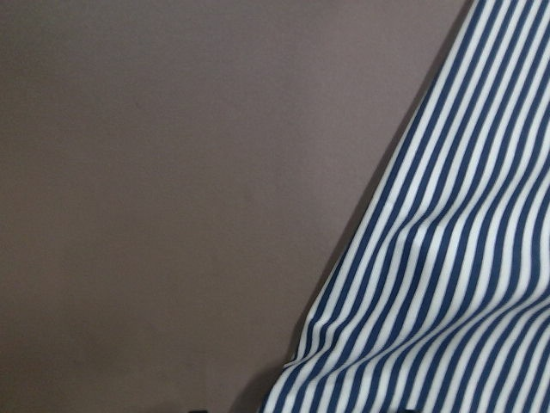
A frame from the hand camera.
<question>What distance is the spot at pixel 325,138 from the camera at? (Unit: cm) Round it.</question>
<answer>17cm</answer>
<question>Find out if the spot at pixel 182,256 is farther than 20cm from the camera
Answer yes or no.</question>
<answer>no</answer>
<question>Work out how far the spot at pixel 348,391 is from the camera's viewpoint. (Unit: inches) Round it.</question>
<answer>6in</answer>
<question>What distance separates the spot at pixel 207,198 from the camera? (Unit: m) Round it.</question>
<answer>0.17m</answer>
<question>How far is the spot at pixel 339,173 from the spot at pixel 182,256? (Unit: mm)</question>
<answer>75mm</answer>
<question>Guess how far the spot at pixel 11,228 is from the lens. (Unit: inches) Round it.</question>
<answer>7in</answer>
